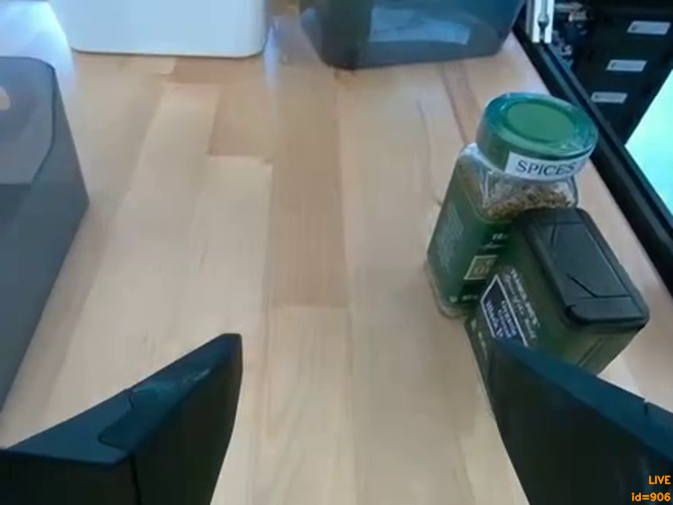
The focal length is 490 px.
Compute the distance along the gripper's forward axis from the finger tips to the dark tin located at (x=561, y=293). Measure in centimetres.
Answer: ~6.5 centimetres
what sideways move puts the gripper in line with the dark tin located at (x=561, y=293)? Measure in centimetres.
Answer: Right by 7.9 centimetres
